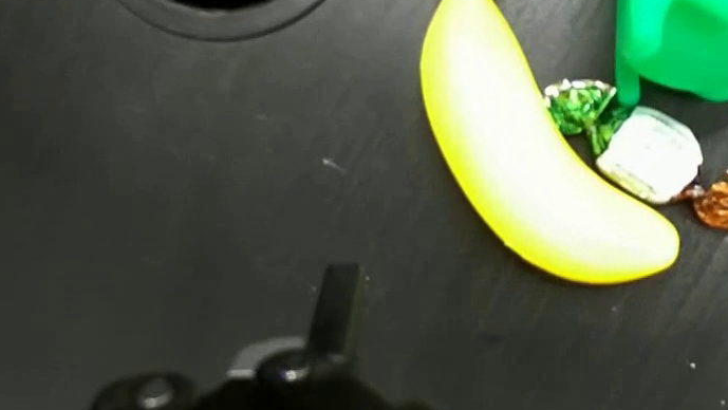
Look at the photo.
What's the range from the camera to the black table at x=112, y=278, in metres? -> about 0.233 metres
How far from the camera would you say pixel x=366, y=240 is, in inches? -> about 8.7 inches
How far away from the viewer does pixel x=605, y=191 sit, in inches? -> about 7.7 inches
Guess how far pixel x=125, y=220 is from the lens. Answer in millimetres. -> about 231 millimetres
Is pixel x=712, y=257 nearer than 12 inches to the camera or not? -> yes
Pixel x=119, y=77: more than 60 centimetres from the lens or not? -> no
